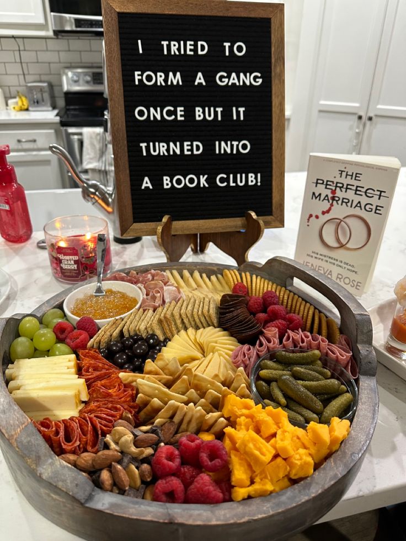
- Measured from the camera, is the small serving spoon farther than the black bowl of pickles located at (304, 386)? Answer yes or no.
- yes
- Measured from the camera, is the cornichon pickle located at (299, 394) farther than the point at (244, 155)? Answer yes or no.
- no
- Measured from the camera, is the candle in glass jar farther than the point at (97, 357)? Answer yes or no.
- yes
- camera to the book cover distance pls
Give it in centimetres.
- It's 79.3 centimeters away.
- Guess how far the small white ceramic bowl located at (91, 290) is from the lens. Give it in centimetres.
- Approximately 76.4 centimeters.
